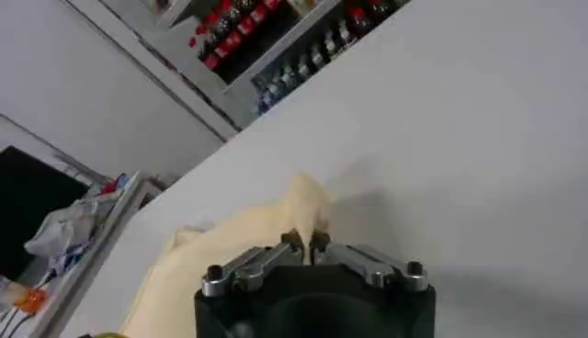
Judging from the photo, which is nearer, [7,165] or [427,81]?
[427,81]

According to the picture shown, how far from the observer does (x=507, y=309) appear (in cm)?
13.5

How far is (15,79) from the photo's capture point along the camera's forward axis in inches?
83.96

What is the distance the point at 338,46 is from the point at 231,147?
81.6 cm

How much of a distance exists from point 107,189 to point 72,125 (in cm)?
152.3

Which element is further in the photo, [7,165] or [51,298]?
[7,165]

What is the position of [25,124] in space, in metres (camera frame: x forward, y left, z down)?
(2.402, 2.174, -0.403)

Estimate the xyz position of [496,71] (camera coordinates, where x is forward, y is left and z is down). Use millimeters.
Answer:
(226, -149, -78)

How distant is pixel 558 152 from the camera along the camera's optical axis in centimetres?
16.2

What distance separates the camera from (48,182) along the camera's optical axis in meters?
1.26

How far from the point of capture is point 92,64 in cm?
200.3

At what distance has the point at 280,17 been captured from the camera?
3.753 feet

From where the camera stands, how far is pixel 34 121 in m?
2.37

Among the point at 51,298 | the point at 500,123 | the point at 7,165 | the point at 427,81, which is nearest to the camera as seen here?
the point at 500,123

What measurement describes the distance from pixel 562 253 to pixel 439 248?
0.06m

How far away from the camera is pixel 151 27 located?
1176 millimetres

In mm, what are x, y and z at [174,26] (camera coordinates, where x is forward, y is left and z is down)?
(1364, 559, -672)

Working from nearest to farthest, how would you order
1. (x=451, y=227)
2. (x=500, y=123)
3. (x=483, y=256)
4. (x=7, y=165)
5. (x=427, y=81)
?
1. (x=483, y=256)
2. (x=451, y=227)
3. (x=500, y=123)
4. (x=427, y=81)
5. (x=7, y=165)

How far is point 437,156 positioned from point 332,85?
0.752 feet

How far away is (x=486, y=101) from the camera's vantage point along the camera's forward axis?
0.708ft

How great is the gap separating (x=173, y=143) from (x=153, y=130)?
0.17 metres

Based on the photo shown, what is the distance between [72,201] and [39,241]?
41.1cm

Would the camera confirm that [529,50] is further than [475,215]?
Yes
